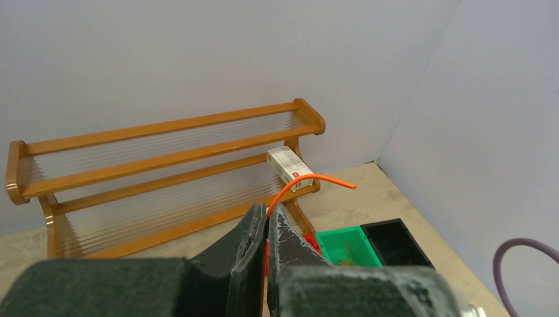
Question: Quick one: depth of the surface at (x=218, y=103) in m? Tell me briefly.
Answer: The surface at (x=218, y=103) sits about 0.600 m away.

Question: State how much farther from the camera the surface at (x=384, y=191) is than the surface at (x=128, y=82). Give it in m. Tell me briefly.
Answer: Estimated 0.399 m.

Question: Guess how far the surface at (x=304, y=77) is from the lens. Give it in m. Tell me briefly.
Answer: Close to 0.646 m.

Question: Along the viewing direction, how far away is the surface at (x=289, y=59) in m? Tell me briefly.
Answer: Roughly 0.597 m.

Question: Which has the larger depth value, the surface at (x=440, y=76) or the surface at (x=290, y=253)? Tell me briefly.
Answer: The surface at (x=440, y=76) lies farther out.

